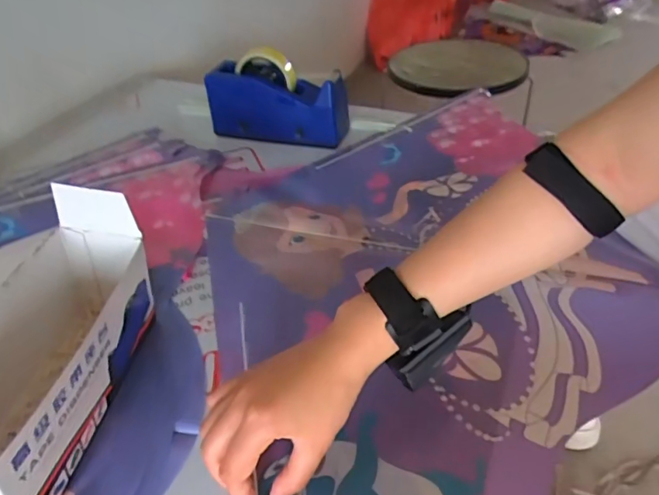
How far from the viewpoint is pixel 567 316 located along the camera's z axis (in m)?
0.458

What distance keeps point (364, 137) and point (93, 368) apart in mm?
535

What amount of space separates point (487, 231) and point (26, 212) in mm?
546

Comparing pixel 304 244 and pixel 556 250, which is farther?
pixel 304 244

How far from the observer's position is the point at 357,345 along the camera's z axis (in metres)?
0.341

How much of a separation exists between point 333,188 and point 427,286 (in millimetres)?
330

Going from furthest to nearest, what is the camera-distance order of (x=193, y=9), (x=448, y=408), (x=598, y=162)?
1. (x=193, y=9)
2. (x=448, y=408)
3. (x=598, y=162)

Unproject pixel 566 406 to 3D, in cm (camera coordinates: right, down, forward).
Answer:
(19.4, 13.0, 40.3)

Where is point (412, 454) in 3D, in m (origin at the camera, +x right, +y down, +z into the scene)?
(0.063, 0.156, 0.373)

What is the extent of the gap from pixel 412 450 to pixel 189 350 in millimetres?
223

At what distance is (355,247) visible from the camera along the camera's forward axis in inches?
21.96

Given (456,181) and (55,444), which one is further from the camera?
(456,181)

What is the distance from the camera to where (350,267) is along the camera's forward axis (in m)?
0.526

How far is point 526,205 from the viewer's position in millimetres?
325

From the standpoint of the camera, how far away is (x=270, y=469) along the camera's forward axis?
1.222 feet

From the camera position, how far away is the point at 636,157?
0.977 feet

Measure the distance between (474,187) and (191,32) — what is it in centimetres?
88.6

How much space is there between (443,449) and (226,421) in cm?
16.5

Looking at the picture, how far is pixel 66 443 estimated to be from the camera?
13.29 inches

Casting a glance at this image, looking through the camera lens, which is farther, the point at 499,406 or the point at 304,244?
the point at 304,244

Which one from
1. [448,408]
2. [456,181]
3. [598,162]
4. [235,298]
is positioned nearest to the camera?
[598,162]

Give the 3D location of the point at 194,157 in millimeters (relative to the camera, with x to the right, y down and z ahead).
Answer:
(-196, -131, 716)

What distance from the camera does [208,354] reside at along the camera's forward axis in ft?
1.512
